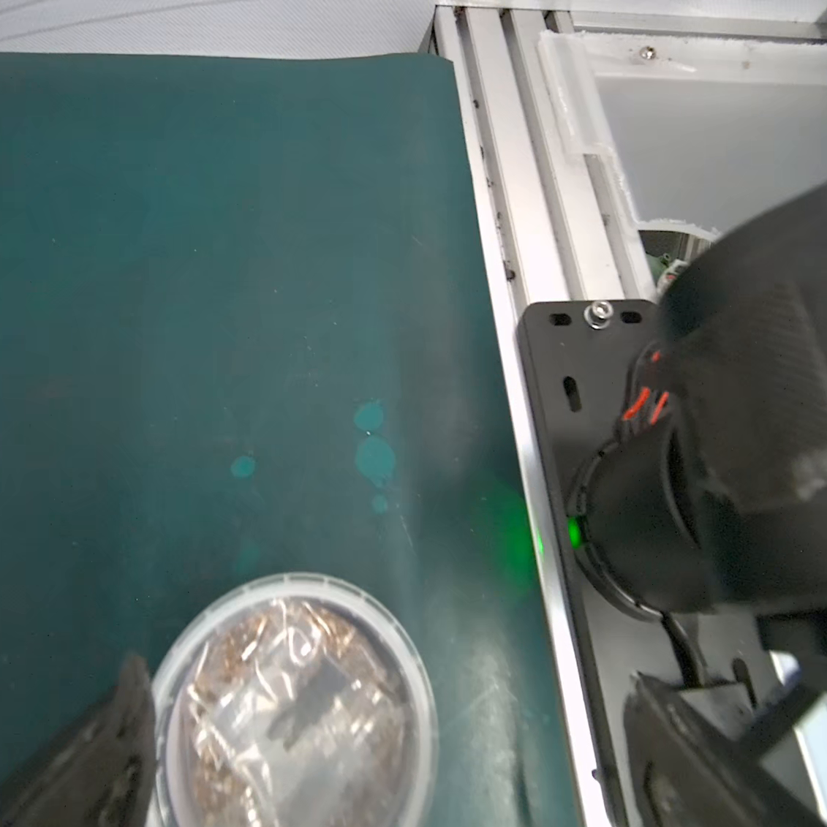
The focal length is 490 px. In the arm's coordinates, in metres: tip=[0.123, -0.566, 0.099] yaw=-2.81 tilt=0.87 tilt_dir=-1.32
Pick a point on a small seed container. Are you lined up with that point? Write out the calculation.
Small seed container: pixel (297, 730)
Spot straight below the gripper: (382, 691)
Error right in the picture ≈ -0.019 m
Error up in the picture ≈ -0.007 m
Picture right, in the arm's axes = (cos(yaw), sin(yaw)) = (cos(-2.81), sin(-2.81)) = (-0.946, -0.326)
Picture up, in the arm's axes = (-sin(yaw), cos(yaw)) = (0.326, -0.946)
Move = error right · picture right + error up · picture up = -0.019 · (-0.946, -0.326) + (-0.007) · (0.326, -0.946) = (0.016, 0.013) m
New position = tip + move = (0.123, -0.566) + (0.016, 0.013) = (0.139, -0.553) m
Length of the move = √(0.016² + 0.013²) = 0.021 m
Lined up (within 0.02 m)? 0.021 ≥ 0.02, so no
